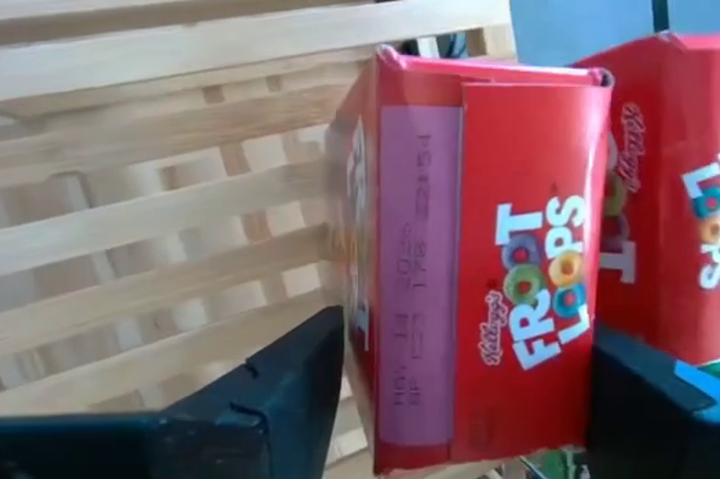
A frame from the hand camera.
[request] by how far is the red cereal box located at (467, 139) above or below the gripper axis in the wrist cam image
Tell me briefly.
[reply] 4.7 cm up.
